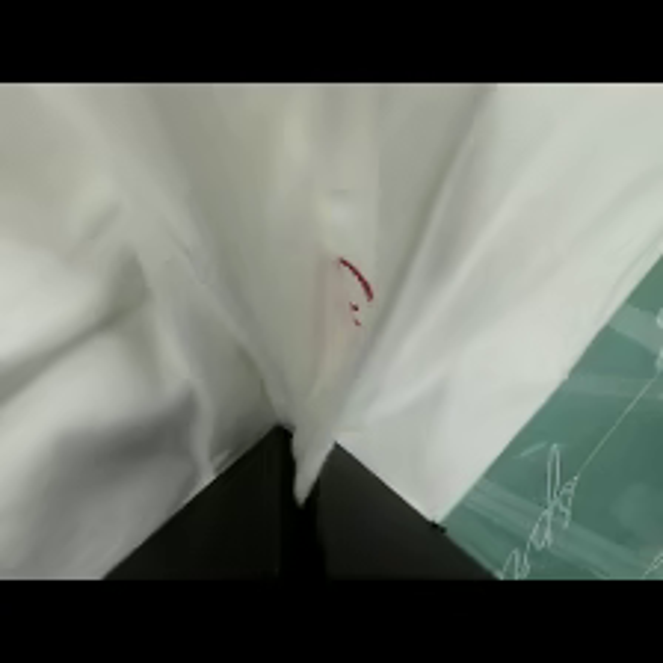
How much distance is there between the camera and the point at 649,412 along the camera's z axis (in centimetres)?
30.8

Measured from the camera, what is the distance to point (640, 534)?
1.094ft

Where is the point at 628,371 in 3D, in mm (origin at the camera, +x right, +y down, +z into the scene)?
(130, 12, 289)

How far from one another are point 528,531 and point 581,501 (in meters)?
0.034

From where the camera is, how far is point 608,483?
0.301 meters

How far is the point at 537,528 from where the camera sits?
0.904ft

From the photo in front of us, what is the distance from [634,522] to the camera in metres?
0.327

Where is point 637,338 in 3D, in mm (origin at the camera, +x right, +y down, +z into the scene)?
(133, -2, 287)

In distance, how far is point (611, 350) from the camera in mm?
277

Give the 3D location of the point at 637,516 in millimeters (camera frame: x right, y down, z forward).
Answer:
(152, 80, 327)

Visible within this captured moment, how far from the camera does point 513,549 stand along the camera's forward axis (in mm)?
269

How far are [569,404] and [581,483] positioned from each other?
0.042 m

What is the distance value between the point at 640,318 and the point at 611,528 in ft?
0.316

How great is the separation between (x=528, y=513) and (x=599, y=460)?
46 millimetres

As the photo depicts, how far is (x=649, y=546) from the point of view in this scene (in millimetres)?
343

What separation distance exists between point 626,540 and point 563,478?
0.075 m

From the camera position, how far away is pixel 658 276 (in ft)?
0.924
